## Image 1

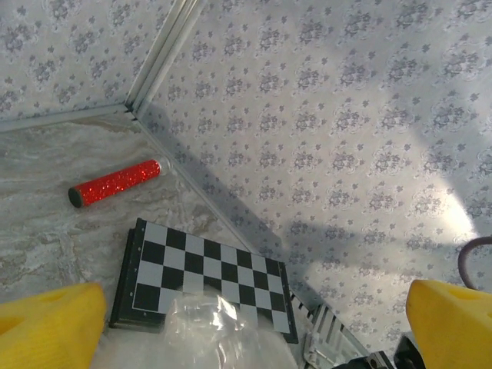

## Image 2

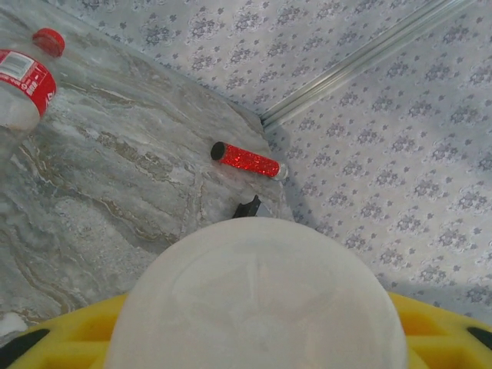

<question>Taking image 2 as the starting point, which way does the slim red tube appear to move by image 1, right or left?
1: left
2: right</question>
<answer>1</answer>
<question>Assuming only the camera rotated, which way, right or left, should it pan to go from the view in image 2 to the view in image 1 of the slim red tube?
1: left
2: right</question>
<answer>2</answer>
